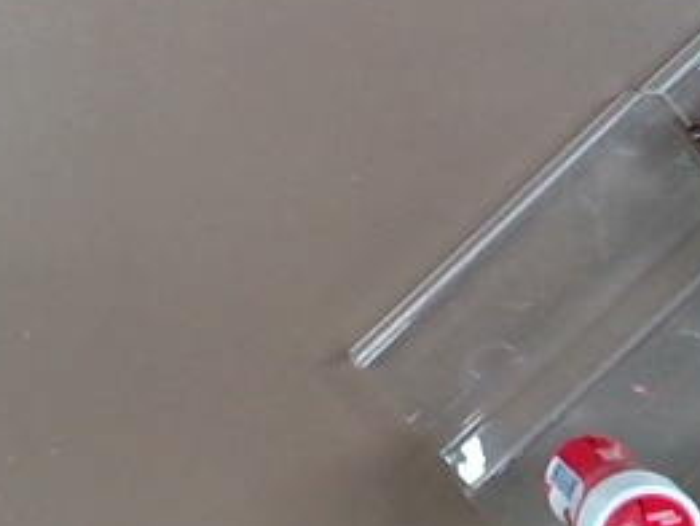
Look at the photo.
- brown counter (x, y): 81,1
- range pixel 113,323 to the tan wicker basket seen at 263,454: can't see any tan wicker basket
